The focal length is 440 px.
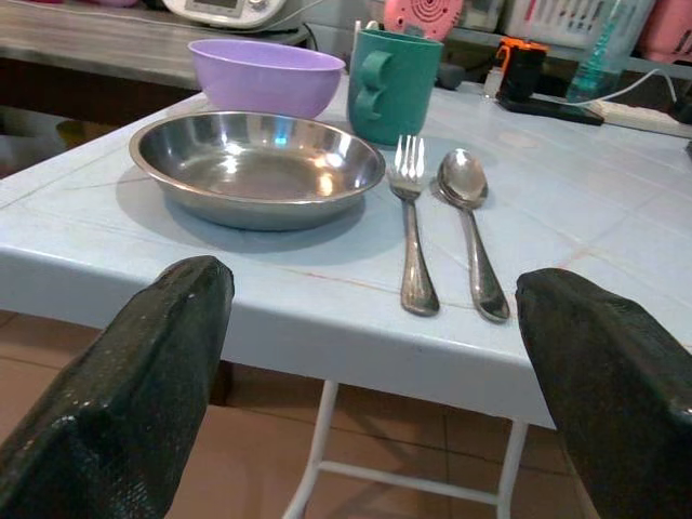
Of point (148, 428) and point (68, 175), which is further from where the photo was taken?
point (68, 175)

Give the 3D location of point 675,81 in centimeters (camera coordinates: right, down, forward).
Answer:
(59.1, -31.1, 78.7)

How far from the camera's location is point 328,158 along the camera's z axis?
0.323m

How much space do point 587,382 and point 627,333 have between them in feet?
0.039

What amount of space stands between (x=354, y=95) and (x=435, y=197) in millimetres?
138

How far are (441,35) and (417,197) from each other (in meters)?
0.571

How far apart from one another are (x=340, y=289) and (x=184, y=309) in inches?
5.26

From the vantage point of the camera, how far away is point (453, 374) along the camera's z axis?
19.1 centimetres

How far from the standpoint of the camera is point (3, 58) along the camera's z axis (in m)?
0.575

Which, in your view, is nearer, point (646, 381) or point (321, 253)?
point (646, 381)

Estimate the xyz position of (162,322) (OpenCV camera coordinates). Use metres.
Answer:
(-0.029, 0.011, 0.068)

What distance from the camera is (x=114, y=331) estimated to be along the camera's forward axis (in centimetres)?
6.7

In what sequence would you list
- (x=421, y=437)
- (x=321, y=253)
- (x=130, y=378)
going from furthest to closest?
(x=421, y=437), (x=321, y=253), (x=130, y=378)

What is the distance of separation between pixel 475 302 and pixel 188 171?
0.648 feet

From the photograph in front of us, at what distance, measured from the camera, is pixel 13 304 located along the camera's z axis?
0.208m

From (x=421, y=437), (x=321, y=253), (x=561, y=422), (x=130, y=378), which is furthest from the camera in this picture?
(x=421, y=437)

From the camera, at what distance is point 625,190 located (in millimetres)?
402

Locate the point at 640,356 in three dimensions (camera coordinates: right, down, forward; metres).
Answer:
(0.042, 0.015, 0.063)

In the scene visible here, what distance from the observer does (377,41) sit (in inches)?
13.99

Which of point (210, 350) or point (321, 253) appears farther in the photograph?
point (321, 253)

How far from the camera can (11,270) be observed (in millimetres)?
199

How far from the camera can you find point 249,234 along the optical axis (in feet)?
0.789

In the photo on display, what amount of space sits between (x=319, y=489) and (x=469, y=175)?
0.737 m
